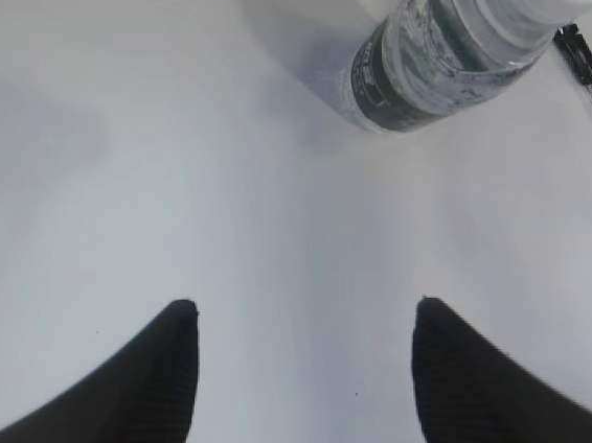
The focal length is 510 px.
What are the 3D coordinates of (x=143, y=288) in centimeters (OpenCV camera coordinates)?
(-8.5, 3.8, 29.2)

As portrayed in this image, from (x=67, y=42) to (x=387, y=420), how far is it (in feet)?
0.940

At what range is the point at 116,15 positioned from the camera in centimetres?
28.5

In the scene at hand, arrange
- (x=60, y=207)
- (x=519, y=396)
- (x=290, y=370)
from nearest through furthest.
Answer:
(x=519, y=396)
(x=60, y=207)
(x=290, y=370)

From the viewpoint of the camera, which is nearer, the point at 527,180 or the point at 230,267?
the point at 230,267

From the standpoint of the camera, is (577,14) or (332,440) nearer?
(577,14)

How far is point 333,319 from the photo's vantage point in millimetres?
311

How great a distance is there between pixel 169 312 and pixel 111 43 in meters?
0.223

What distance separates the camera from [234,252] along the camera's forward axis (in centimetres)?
30.0

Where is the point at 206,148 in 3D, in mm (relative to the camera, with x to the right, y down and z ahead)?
(-52, -42, 295)

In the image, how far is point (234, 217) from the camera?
0.981 feet

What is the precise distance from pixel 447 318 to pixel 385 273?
21.1cm

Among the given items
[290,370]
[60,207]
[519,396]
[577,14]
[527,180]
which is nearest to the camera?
[519,396]

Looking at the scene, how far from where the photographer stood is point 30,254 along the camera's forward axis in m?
0.281

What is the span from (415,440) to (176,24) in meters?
0.286

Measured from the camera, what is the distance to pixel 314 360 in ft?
1.017

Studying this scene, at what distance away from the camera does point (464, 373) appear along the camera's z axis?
0.292 feet

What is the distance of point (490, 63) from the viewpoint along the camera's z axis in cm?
18.9

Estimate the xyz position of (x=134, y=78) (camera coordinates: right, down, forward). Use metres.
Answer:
(-0.091, -0.080, 0.287)

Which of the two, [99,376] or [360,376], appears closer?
[99,376]

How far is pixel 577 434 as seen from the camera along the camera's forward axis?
0.227 feet

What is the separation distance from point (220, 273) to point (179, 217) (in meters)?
0.040

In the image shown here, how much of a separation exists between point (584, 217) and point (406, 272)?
0.127 metres
